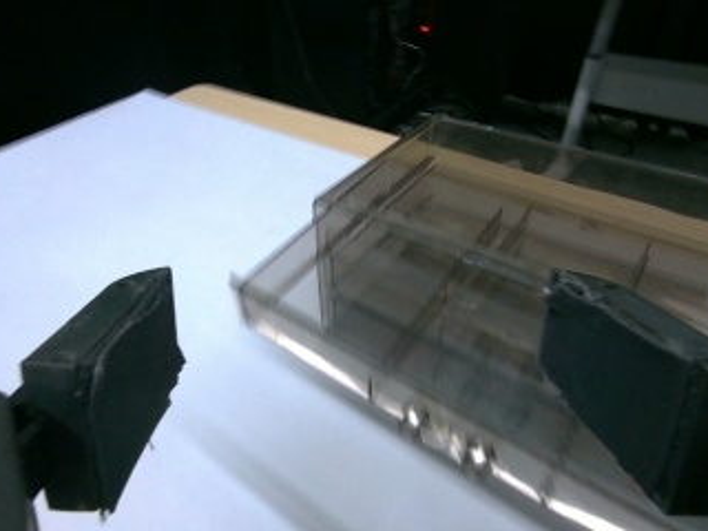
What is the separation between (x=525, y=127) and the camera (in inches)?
78.49

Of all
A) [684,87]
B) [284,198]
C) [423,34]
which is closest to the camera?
[284,198]

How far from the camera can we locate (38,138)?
55.9 cm

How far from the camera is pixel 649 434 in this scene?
7.4 centimetres

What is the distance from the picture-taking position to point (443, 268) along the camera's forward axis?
23.8 cm

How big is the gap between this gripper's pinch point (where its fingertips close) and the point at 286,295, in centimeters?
12.6

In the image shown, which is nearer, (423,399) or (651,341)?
(651,341)

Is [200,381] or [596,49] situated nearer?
[200,381]

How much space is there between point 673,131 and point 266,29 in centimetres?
156.7

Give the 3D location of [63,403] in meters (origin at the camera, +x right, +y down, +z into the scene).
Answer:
(-0.038, 0.018, 0.059)

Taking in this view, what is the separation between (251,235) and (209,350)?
0.12m

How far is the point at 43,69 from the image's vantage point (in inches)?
45.66

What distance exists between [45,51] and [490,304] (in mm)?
1373

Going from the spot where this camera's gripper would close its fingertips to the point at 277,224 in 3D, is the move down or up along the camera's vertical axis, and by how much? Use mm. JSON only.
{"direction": "up", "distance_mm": 44}

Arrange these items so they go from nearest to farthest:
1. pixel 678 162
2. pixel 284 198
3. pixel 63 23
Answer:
pixel 284 198, pixel 63 23, pixel 678 162

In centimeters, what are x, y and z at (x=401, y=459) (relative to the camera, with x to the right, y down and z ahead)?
(2.5, 10.3, 25.6)

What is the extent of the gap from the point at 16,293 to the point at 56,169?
20.6 cm

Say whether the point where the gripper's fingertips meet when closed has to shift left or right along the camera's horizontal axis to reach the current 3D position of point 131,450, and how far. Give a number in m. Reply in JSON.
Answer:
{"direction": "left", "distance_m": 0.034}

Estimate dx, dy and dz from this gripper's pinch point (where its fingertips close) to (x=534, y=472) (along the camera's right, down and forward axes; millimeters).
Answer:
(60, 60, 50)

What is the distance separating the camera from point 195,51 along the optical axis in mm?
1571

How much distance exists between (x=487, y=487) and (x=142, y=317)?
225 millimetres

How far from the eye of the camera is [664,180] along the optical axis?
0.874 ft

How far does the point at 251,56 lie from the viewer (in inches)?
63.45

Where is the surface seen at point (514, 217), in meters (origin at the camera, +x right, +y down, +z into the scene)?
(0.102, -0.031, 0.318)

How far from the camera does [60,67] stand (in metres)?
1.20

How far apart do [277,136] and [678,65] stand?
122.5 centimetres
